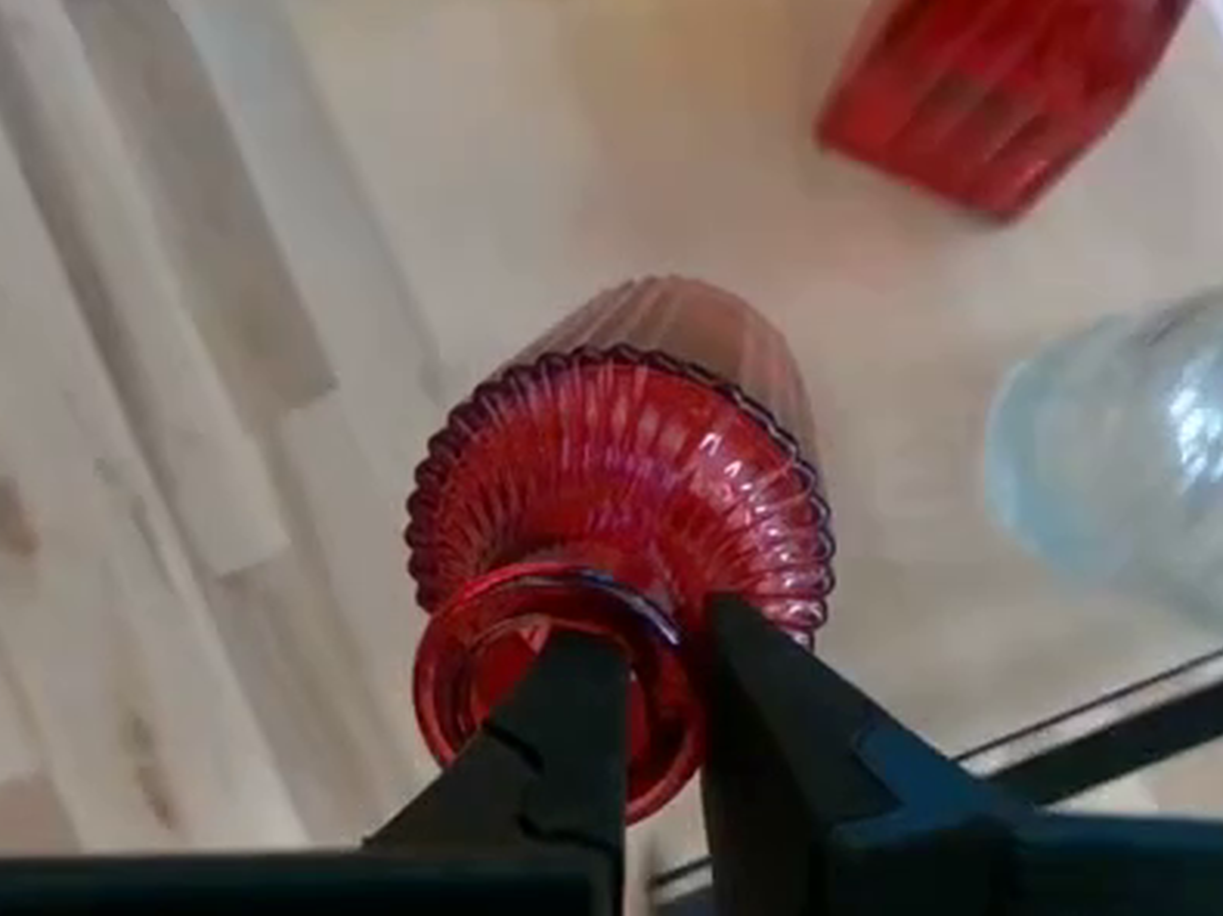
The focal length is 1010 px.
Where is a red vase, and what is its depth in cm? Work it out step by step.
Position in the image: (617, 484)
Endpoints: (411, 562), (831, 539)
Apparent span = √((831 − 411)² + (562 − 539)²) = 421 px
Actual span ≈ 5.1 cm
Distance from the camera = focal length × actual span / apparent span = 1010 × 5.1 / 421 = 12.2 cm
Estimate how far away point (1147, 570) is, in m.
0.19
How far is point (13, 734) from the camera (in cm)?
41.7
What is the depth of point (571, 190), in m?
0.24
